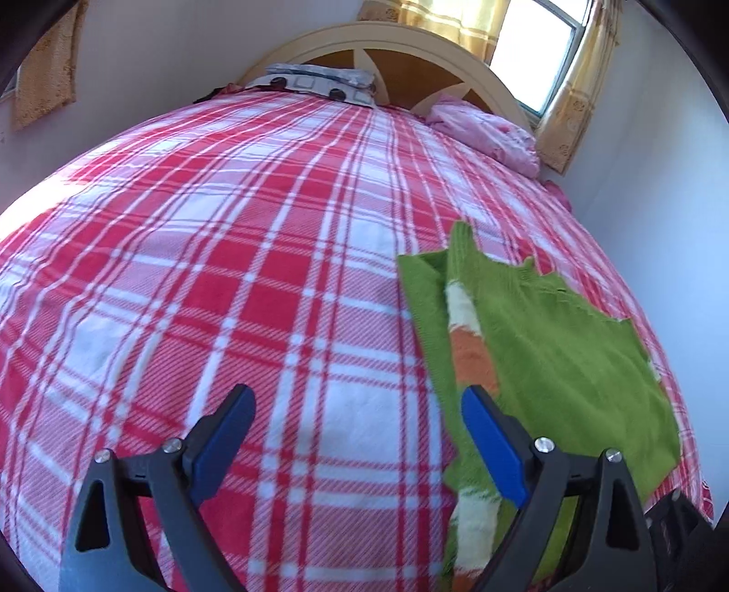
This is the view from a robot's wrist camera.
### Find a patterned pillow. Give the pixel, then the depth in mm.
x=318, y=79, 911 millimeters

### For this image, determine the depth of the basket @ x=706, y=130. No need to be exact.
I can't spot any basket.

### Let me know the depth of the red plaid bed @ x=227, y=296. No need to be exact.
The depth is 161 millimeters.

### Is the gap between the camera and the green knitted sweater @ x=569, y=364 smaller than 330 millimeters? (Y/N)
Y

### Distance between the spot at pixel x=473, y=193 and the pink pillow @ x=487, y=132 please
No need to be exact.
Just about 836 millimeters.

